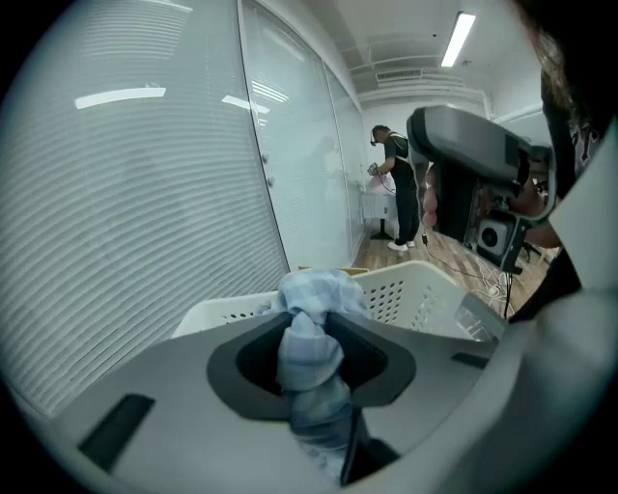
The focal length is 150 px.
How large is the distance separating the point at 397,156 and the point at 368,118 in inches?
91.40

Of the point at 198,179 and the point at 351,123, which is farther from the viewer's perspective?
the point at 351,123

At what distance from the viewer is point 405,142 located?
4.293ft

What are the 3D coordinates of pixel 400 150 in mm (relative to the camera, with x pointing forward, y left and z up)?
(1344, -1052, 1087)

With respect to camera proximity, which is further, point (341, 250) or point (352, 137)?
point (352, 137)

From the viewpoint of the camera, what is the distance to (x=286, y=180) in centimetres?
64.9

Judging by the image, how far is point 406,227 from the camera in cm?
179.1

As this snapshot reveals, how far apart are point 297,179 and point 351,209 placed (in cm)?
105.6

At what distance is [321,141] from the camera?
0.933 m

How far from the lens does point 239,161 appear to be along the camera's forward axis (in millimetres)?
436

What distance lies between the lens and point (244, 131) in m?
0.425

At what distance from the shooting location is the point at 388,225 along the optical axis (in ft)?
7.960

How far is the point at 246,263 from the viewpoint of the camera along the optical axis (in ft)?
1.660

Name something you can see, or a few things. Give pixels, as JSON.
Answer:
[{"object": "cloth", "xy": [314, 294]}]

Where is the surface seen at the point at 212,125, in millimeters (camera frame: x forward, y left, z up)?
(325, 295, 368)

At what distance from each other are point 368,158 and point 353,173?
5.971 ft

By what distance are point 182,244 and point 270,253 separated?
13.55 inches

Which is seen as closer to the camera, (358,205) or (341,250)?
(341,250)
